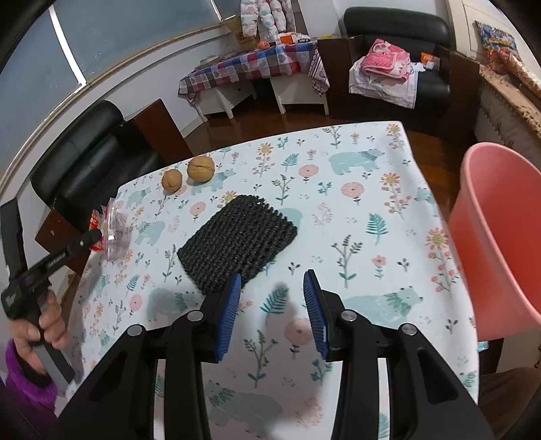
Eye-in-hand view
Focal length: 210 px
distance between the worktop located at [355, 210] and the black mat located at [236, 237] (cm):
11
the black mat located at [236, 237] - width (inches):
4
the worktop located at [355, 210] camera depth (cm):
18
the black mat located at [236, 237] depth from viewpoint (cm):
18
